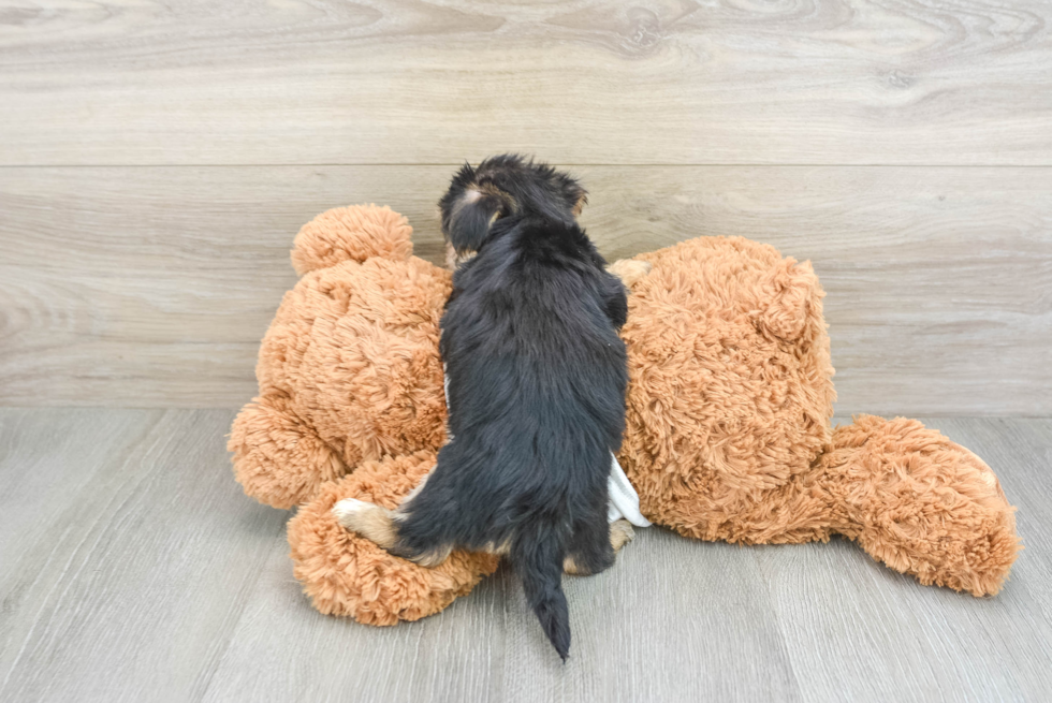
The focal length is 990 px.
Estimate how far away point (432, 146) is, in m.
0.845
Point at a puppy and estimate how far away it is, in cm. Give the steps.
Location: (523, 392)
Edge pixels: (531, 164), (557, 649)
Apparent span = √((557 − 531)² + (649 − 164)²) = 486 px
Real span ≈ 33.3 cm
Distance = focal length × real span ÷ apparent span = 990 × 33.3 ÷ 486 = 67.8 cm
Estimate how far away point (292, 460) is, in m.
0.754
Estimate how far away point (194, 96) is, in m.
0.840
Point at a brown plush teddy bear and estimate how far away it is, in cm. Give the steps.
Location: (674, 448)
Edge pixels: (261, 383), (996, 480)
Apparent span = √((996 − 261)² + (480 − 383)²) = 741 px
Real span ≈ 55.1 cm
Distance = focal length × real span ÷ apparent span = 990 × 55.1 ÷ 741 = 73.6 cm
